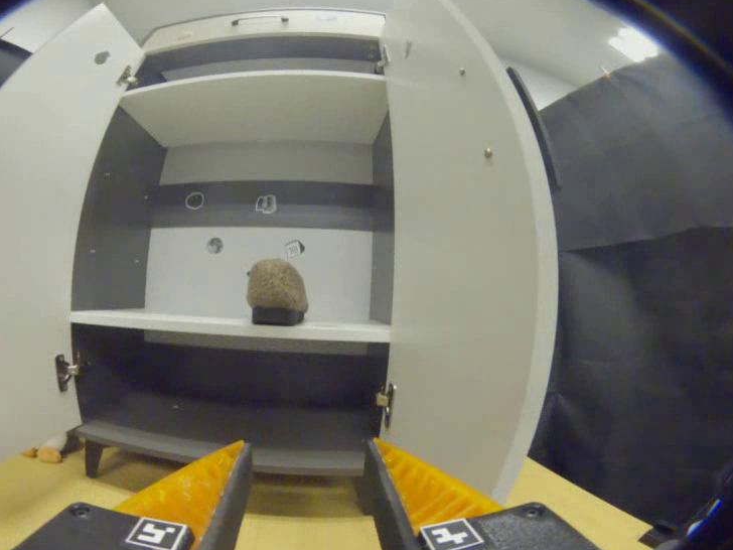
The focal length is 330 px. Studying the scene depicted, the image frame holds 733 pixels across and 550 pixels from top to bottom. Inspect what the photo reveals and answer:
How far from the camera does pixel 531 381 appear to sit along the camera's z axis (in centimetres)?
13.6

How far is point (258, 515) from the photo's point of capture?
1.061ft

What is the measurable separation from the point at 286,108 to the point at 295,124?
0.065m

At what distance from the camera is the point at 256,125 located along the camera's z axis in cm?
60.1

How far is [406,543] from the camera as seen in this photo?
58mm

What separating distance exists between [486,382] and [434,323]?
9.6 centimetres

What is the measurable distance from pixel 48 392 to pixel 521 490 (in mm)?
815

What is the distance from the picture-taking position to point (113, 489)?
10.87 inches

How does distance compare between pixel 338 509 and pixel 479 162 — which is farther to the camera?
pixel 338 509

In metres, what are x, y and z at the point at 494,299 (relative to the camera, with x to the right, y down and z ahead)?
(0.077, 0.014, 0.181)

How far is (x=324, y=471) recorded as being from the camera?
334mm

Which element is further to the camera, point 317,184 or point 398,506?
point 317,184

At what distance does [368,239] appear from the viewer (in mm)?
675

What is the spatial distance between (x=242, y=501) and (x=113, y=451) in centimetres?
58.8

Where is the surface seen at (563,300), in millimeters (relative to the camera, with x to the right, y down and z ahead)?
(712, 73, 999)

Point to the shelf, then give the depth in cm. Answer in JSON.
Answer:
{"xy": [165, 321], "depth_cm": 33.9}

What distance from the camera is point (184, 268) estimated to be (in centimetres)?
61.0

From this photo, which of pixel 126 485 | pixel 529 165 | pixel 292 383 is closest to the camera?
pixel 529 165
